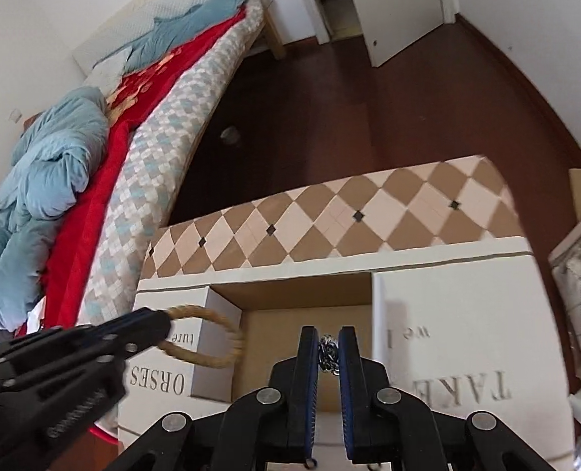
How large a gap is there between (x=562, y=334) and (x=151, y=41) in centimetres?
225.5

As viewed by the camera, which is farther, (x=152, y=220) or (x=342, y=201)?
(x=152, y=220)

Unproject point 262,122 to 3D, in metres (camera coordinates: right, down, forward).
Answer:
(-0.148, -0.555, 1.441)

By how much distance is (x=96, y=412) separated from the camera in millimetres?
81

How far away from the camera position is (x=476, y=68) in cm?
112.2

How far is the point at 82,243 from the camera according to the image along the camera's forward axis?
0.549 meters

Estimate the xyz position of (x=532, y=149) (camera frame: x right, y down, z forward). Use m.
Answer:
(0.823, -0.321, 0.796)

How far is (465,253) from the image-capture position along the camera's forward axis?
0.967ft

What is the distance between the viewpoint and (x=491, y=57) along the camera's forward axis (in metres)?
1.140

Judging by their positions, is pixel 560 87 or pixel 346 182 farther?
pixel 560 87

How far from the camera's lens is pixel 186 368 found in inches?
13.96

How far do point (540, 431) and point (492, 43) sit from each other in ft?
5.536

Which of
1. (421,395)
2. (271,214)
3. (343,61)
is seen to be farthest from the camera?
(343,61)

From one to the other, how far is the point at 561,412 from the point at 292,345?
0.967 feet

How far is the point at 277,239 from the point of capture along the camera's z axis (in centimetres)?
40.6

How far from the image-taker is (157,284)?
45.8 centimetres

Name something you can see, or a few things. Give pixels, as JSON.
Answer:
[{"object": "silver chain bracelet", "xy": [328, 352]}]

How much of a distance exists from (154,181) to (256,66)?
166.3 cm
